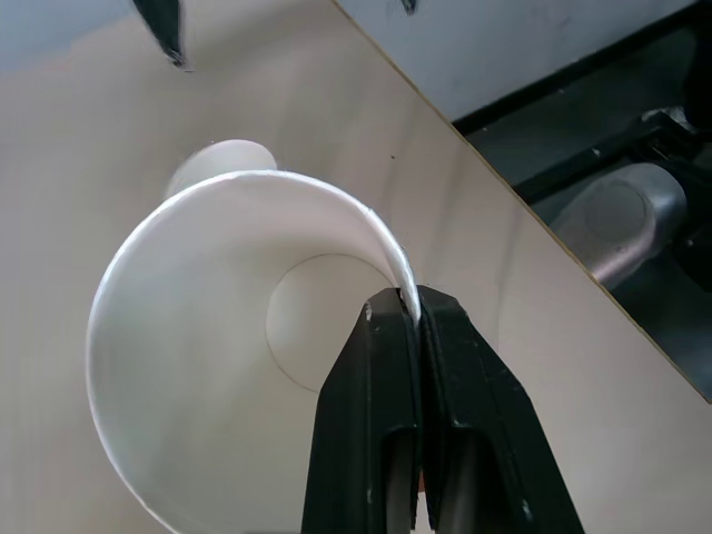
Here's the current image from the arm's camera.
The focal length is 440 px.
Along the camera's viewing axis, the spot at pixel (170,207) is nine centimetres out.
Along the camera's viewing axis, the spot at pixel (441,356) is seven centimetres out.
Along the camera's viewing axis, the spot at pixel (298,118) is thirty-eight centimetres out.
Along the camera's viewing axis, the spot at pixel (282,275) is fifteen centimetres out.
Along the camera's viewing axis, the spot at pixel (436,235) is thirty-one centimetres out.
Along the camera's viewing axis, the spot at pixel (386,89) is thirty-eight centimetres out.
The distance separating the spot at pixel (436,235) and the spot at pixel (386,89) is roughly fifteen centimetres.
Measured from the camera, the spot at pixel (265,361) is fifteen centimetres away.
